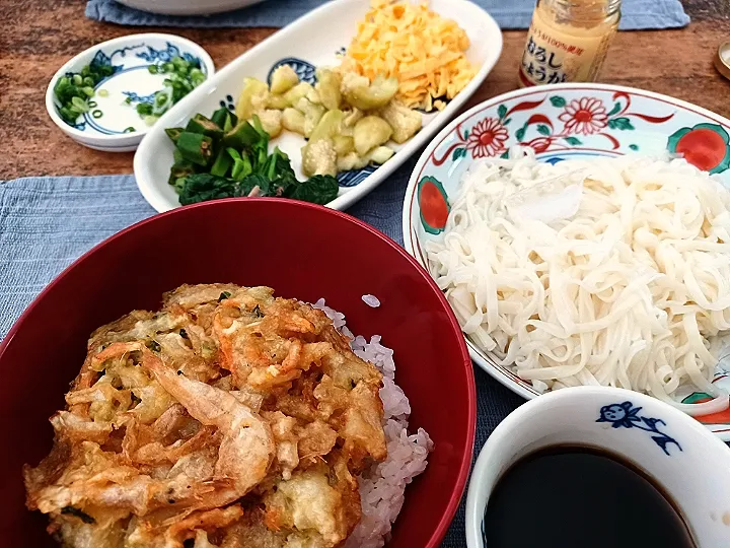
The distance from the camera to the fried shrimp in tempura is 23.4 centimetres.
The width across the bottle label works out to 4.1 centimetres.
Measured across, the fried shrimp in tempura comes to 11.0 centimetres.
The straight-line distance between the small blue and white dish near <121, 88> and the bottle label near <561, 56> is 22.8 centimetres.
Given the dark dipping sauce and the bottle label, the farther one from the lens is the bottle label.
